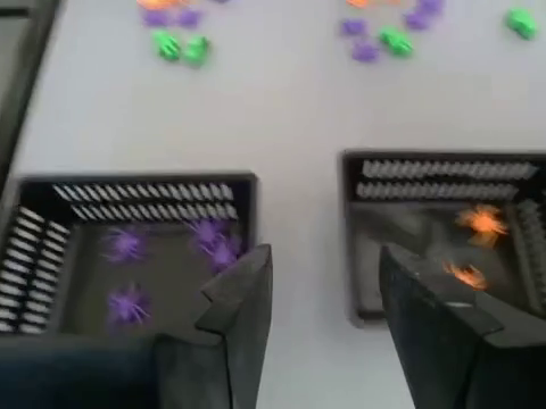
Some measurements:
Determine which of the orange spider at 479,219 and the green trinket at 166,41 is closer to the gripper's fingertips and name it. The orange spider
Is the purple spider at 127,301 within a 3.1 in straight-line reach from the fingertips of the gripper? No
